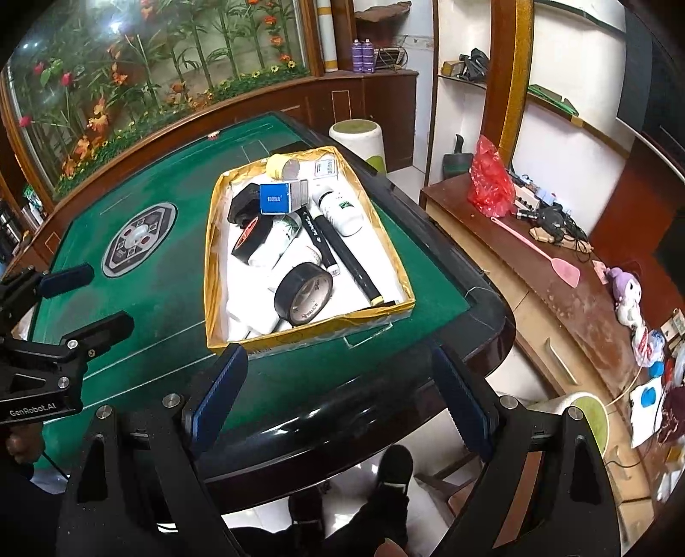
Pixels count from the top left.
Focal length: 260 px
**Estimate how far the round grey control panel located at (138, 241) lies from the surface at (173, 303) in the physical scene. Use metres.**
0.199 m

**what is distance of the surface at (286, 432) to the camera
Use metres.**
Around 0.188 m.

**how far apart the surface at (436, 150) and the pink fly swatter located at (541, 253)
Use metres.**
Estimated: 0.764 m.

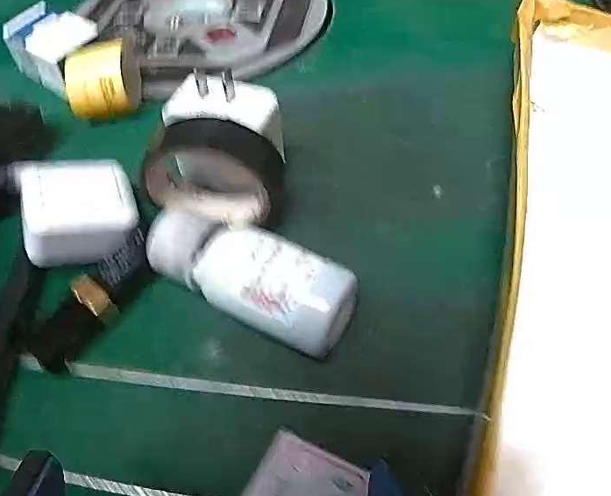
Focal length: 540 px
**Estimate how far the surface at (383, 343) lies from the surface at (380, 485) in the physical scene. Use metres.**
0.105 m

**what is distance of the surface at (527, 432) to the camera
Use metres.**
Around 0.177 m.

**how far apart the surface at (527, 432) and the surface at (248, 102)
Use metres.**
Estimated: 0.163 m.

